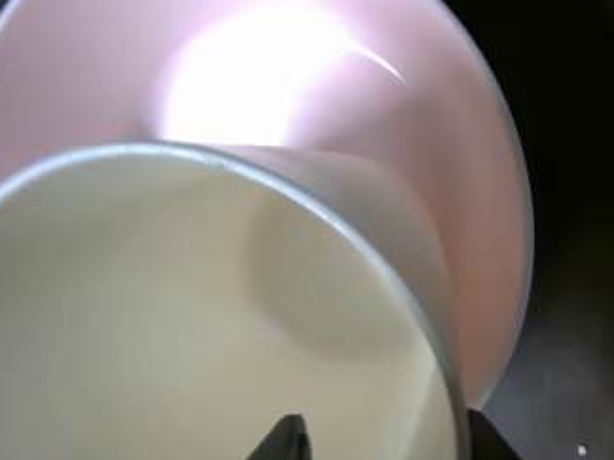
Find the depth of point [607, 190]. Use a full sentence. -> The distance from the camera to point [607, 190] comes out to 13.3 centimetres.
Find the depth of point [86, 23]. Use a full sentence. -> The distance from the camera to point [86, 23] comes out to 12.2 centimetres.
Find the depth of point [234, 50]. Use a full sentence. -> The distance from the camera to point [234, 50] comes out to 12.7 centimetres.
